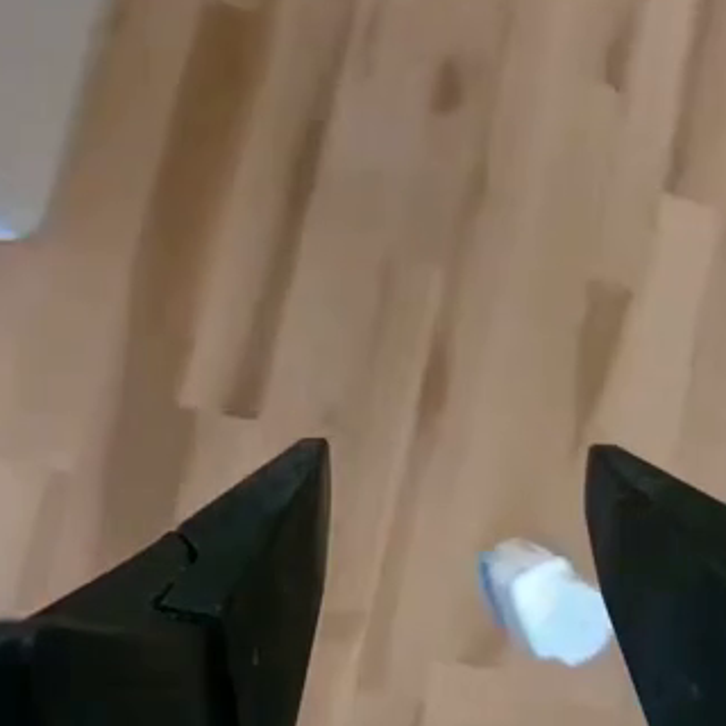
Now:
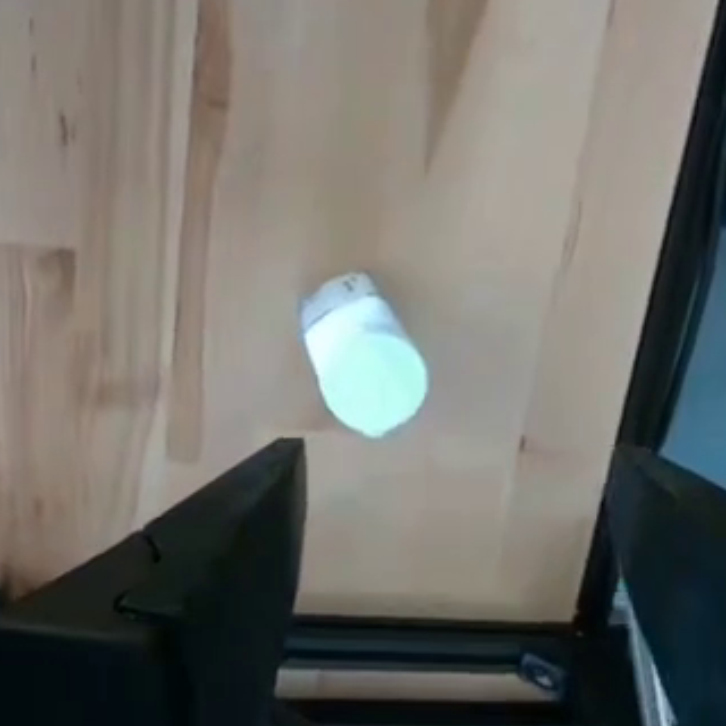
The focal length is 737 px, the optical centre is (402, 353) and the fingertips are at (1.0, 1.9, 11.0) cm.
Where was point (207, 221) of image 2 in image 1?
[417, 490]
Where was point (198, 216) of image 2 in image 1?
[411, 487]
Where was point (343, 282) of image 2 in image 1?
[516, 543]
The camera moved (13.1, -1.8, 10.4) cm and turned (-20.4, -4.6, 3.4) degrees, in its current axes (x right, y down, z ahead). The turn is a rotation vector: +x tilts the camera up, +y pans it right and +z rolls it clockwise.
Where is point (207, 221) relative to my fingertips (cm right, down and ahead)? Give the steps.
Same point in image 1: (417, 490)
Lens distortion: small
With the camera's turn undone = (417, 490) rotated by (20.4, 4.6, -3.4) degrees = (477, 222)
Disparity in x = 477 − 207 = 270 px
Pixels from centre = 477 − 402 = 75 px
Depth = (focal length × move right − pixels from centre × move ahead) ÷ disparity = (737 × 13.1 − 75 × 10.4) ÷ 270 = (9654.7 − 780) ÷ 270 = 8874.7 ÷ 270 = 32.9 cm
Right of the camera = (x − centre x) × depth ÷ focal length = (207 − 402) × 32.9 ÷ 737 = -8.7 cm
Down from the camera = (y − centre y) × depth ÷ focal length = (221 − 353) × 32.9 ÷ 737 = -5.9 cm
Offset = (right, down, depth) − fingertips = (-8.7, -5.9, 32.9) − (1.0, 1.9, 11.0) = (-9.7, -7.8, 21.9) cm
Between the fingers? no
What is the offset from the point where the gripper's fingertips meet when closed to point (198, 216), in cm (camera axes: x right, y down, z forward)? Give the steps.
Same point in image 1: (411, 487)
Lens distortion: small
With the camera's turn undone = (411, 487) rotated by (20.4, 4.6, -3.4) degrees = (471, 219)
Disparity in x = 471 − 198 = 273 px
Pixels from centre = 471 − 402 = 69 px
Depth = (focal length × move right − pixels from centre × move ahead) ÷ disparity = (737 × 13.1 − 69 × 10.4) ÷ 273 = (9654.7 − 717.6) ÷ 273 = 8937.1 ÷ 273 = 32.7 cm
Right of the camera = (x − centre x) × depth ÷ focal length = (198 − 402) × 32.7 ÷ 737 = -9.1 cm
Down from the camera = (y − centre y) × depth ÷ focal length = (216 − 353) × 32.7 ÷ 737 = -6.1 cm
Offset = (right, down, depth) − fingertips = (-9.1, -6.1, 32.7) − (1.0, 1.9, 11.0) = (-10.1, -8.0, 21.7) cm
Between the fingers? no
